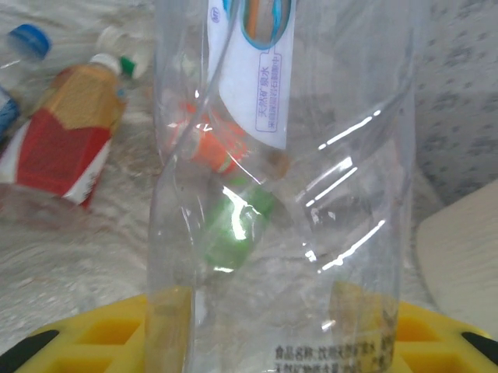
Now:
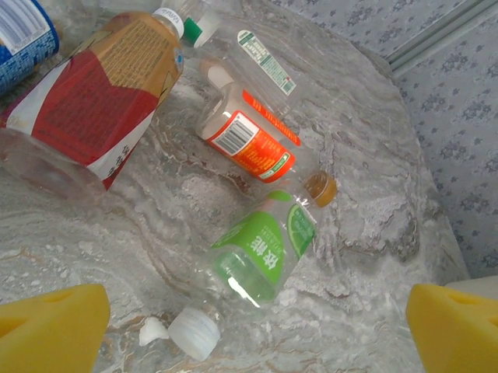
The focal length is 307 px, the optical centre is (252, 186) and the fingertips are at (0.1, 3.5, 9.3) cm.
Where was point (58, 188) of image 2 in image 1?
[49, 222]
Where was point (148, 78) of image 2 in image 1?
[96, 116]
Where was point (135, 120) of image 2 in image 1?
[94, 150]
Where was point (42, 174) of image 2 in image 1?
[33, 213]
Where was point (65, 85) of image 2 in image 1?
[31, 139]
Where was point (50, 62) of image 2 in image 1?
[16, 125]
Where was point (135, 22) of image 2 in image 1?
[74, 74]
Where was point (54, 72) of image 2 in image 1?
[19, 132]
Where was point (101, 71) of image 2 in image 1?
[56, 121]
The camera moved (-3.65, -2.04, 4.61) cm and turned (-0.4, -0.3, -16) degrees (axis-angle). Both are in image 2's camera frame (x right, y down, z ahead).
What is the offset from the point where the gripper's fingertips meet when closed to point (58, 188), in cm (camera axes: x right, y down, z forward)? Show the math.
Match in image 1: (49, 222)
Lens distortion: small
With the camera's turn undone = (49, 222) rotated by (0.4, 0.3, 16) degrees = (50, 163)
Shift in y = 163 − 188 = -25 px
Pixels from centre = 163 − 186 = -23 px
Depth = (focal length × move down − pixels from centre × move ahead) ÷ shift = (307 × (-2.04) − (-23) × 4.61) ÷ (-25) = (-626.28 − (-106.03)) ÷ (-25) = -520.25 ÷ (-25) = 20.8 cm
Right of the camera ≈ -13.3 cm
Down from the camera ≈ 0.1 cm
Offset = (right, down, depth) − fingertips = (-13.3, 0.1, 20.8) − (0.1, 3.5, 9.3) = (-13.4, -3.4, 11.5) cm
Is that point where the fingertips would close? no
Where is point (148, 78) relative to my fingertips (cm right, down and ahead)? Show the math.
Match in image 1: (96, 116)
Lens distortion: small
With the camera's turn undone = (96, 116) rotated by (0.4, 0.3, 16) degrees = (123, 74)
Shift in x = 123 − 148 = -25 px
Pixels from centre = 123 − 252 = -129 px
Depth = (focal length × move right − pixels from centre × move ahead) ÷ shift = (307 × (-3.65) − (-129) × 4.61) ÷ (-25) = (-1120.55 − (-594.69)) ÷ (-25) = -525.86 ÷ (-25) = 21.0 cm
Right of the camera = (x − centre x) × depth ÷ focal length = (148 − 252) × 21.0 ÷ 307 = -7.1 cm
Down from the camera = (y − centre y) × depth ÷ focal length = (78 − 186) × 21.0 ÷ 307 = -7.4 cm
Offset = (right, down, depth) − fingertips = (-7.1, -7.4, 21.0) − (0.1, 3.5, 9.3) = (-7.2, -10.9, 11.7) cm
Is that point where the fingertips would close? no
